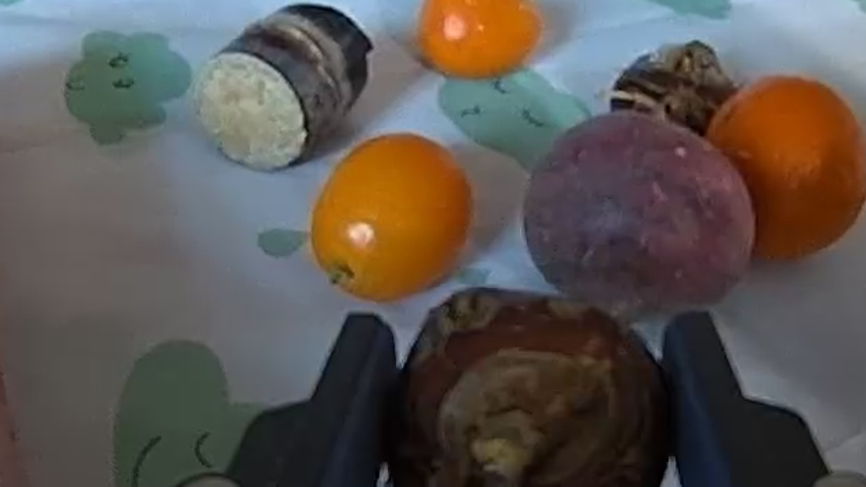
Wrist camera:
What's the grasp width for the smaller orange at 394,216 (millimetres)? 36
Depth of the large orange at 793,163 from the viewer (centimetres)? 20.1
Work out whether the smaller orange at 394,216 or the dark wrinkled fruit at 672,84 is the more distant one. dark wrinkled fruit
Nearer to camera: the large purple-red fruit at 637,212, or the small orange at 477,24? large purple-red fruit
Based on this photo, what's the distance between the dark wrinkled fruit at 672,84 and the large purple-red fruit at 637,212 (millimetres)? 82
